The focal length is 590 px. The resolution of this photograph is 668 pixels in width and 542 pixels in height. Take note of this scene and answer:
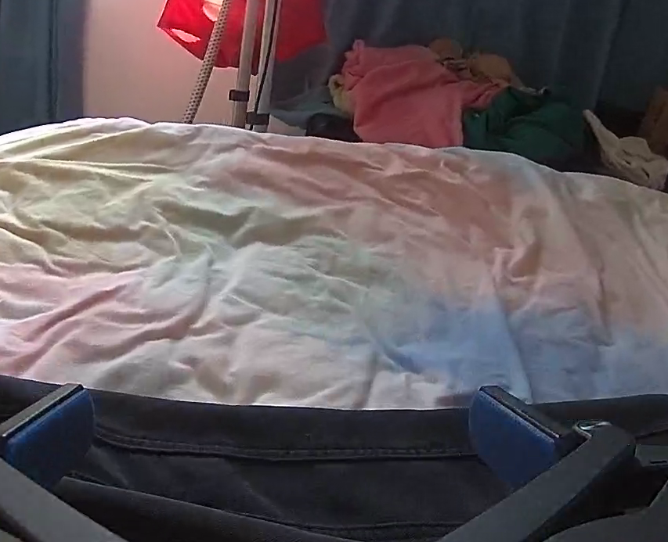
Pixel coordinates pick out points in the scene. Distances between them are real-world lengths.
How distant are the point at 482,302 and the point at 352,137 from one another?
1078 mm

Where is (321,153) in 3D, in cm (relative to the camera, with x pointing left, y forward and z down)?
(1.5, 75.5, -15.1)

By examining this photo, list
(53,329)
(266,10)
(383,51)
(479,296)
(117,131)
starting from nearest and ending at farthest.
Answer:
(53,329), (479,296), (117,131), (266,10), (383,51)

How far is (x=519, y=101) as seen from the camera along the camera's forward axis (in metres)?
1.510

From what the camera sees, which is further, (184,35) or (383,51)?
(383,51)

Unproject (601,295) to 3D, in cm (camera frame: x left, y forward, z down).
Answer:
(-29.4, 60.6, 2.8)

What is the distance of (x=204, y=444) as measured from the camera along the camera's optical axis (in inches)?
12.71

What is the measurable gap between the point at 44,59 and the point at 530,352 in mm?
1835

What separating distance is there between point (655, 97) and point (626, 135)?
7.06 inches

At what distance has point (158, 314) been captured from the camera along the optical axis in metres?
0.444

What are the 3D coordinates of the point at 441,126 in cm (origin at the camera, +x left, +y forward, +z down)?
(-28.3, 150.2, -37.5)

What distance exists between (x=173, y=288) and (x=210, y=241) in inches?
3.45

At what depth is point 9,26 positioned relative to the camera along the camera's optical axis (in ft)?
5.363

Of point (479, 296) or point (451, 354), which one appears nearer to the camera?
point (451, 354)

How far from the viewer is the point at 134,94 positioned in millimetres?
1886

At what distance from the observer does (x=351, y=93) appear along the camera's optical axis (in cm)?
160.4

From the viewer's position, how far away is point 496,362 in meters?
0.468

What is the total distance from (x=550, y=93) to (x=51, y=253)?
1393mm

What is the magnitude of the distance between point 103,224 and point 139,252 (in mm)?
56

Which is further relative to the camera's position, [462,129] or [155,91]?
[155,91]

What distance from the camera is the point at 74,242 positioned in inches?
19.68

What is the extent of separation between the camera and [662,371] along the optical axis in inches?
19.40

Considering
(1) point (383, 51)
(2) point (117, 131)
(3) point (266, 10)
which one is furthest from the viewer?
(1) point (383, 51)
